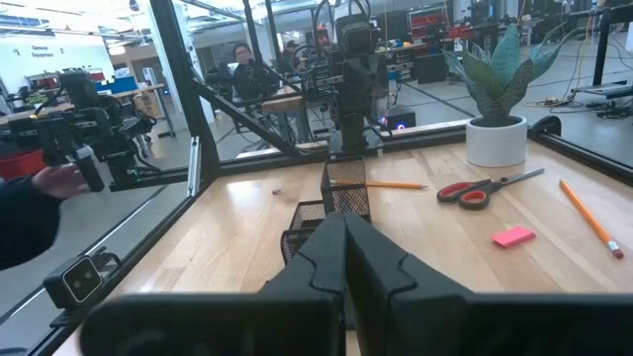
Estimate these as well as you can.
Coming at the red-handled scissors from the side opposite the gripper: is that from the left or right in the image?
Right.

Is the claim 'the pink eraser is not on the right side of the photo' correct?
No.

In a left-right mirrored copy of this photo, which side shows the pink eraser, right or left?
Left.

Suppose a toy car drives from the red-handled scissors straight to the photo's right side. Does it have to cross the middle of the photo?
No.

